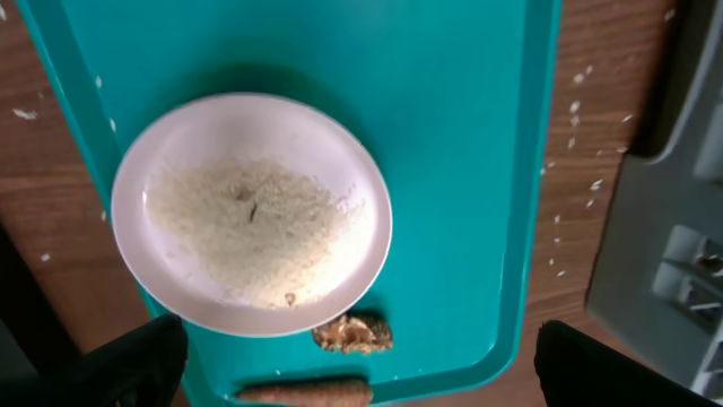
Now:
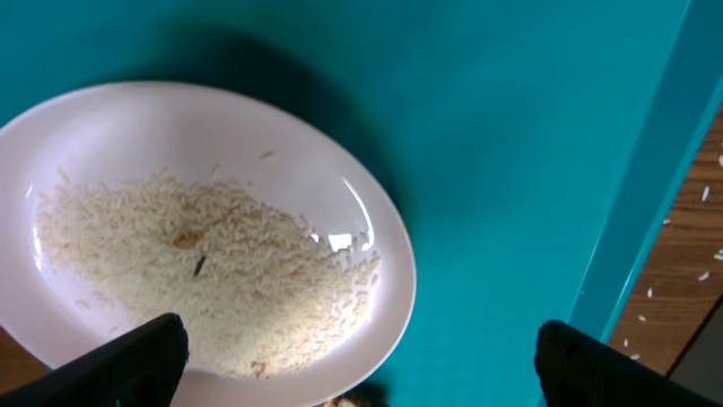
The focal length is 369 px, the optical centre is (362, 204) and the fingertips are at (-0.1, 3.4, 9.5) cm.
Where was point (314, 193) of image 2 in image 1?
[323, 160]
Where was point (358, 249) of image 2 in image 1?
[353, 196]
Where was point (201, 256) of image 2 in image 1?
[254, 205]
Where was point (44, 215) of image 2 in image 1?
[152, 190]
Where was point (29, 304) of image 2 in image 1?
[139, 255]
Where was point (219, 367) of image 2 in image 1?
[263, 301]
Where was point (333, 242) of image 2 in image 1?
[337, 193]
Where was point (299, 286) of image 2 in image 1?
[317, 227]
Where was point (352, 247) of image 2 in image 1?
[349, 195]
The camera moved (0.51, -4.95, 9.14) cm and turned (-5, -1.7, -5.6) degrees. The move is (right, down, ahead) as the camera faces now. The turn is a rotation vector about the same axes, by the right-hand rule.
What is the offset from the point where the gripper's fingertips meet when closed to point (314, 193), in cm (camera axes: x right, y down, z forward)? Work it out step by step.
Same point in image 1: (323, 160)
Lens distortion: small
With the camera's turn undone = (323, 160) rotated by (5, 1.7, 5.6) degrees = (340, 124)
Shift in y = 124 - 193 = -69 px
Pixels from centre = 124 - 204 = -80 px
Depth = (focal length * move down - pixels from centre * move ahead) / shift = (369 * (-4.95) - (-80) * 9.14) / (-69) = (-1826.55 - (-731.2)) / (-69) = -1095.35 / (-69) = 15.9 cm
Right of the camera = (x - centre x) * depth / focal length = (314 - 362) * 15.9 / 369 = -2.1 cm
Down from the camera = (y - centre y) * depth / focal length = (193 - 204) * 15.9 / 369 = -0.5 cm
Offset = (right, down, depth) - fingertips = (-2.1, -0.5, 15.9) - (-0.1, 3.4, 9.5) = (-2.0, -3.9, 6.4) cm
Would the fingertips close on that exact spot? no
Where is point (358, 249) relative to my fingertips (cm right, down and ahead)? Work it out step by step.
Same point in image 1: (353, 196)
Lens distortion: small
With the camera's turn undone = (353, 196) rotated by (5, 1.7, 5.6) degrees = (366, 163)
Shift in y = 163 - 249 = -86 px
Pixels from centre = 163 - 204 = -41 px
Depth = (focal length * move down - pixels from centre * move ahead) / shift = (369 * (-4.95) - (-41) * 9.14) / (-86) = (-1826.55 - (-374.74)) / (-86) = -1451.81 / (-86) = 16.9 cm
Right of the camera = (x - centre x) * depth / focal length = (358 - 362) * 16.9 / 369 = -0.2 cm
Down from the camera = (y - centre y) * depth / focal length = (249 - 204) * 16.9 / 369 = 2.1 cm
Offset = (right, down, depth) - fingertips = (-0.2, 2.1, 16.9) - (-0.1, 3.4, 9.5) = (-0.1, -1.3, 7.4) cm
Would the fingertips close on that exact spot? no
